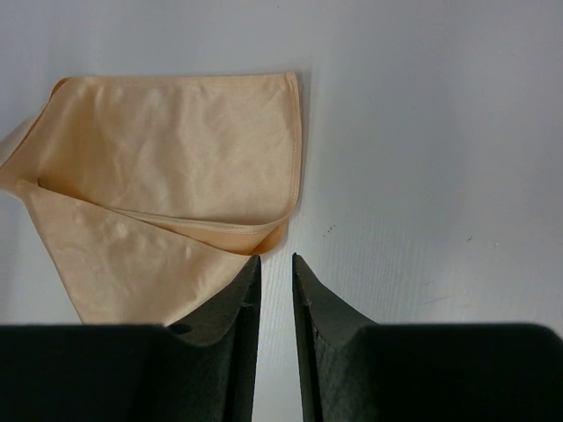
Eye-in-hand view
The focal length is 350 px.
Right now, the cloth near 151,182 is 24 cm from the gripper tips.
